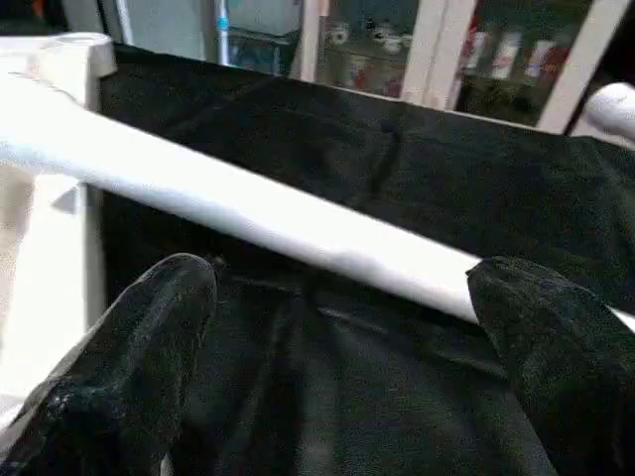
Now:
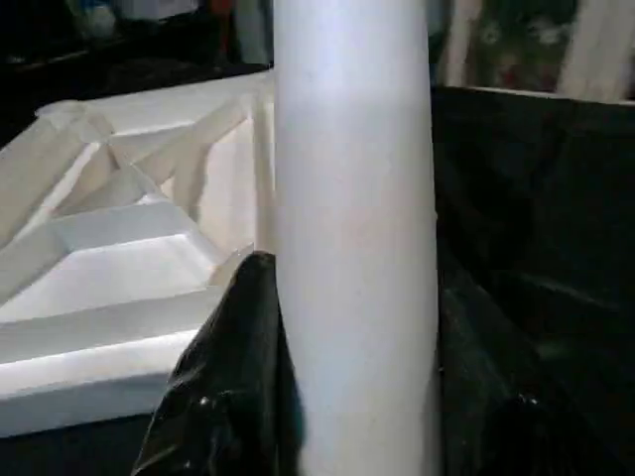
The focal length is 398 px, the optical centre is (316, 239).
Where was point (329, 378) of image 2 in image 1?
out of view
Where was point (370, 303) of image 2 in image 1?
out of view
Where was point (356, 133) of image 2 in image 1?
out of view
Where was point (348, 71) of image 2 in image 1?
out of view
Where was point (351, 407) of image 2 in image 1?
out of view
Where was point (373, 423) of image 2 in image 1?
out of view
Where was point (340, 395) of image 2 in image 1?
out of view
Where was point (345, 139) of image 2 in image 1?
out of view
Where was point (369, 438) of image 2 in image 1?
out of view
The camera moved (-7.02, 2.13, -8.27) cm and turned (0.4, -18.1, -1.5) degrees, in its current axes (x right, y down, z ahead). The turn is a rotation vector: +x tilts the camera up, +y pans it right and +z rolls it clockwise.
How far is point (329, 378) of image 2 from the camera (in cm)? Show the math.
Same point in image 1: out of view, so can't triangulate
Depth ~ 7.8 cm
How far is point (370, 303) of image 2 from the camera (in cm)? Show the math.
Same point in image 1: out of view, so can't triangulate
Depth ~ 7.8 cm
